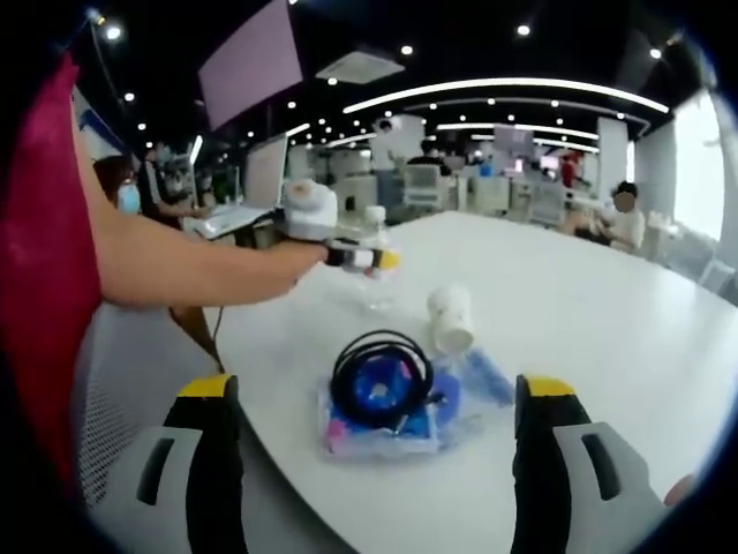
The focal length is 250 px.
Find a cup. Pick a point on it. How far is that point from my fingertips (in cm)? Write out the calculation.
Where the fingertips would meet: pixel (394, 372), depth ~ 12.8 cm
Cup: pixel (450, 305), depth ~ 32.9 cm
Forward = object depth - fingertip depth = 32.9 - 12.8 = 20.1 cm
Right of the fingertips ~ 9.6 cm
Down from the fingertips ~ -1.0 cm
Total distance = sqrt(forward**2 + right**2 + down**2) = sqrt(20.1**2 + 9.6**2 + (-1.0)**2) = 22.3 cm
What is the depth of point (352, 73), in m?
2.633
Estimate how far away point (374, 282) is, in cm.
54.1
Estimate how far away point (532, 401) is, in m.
0.074
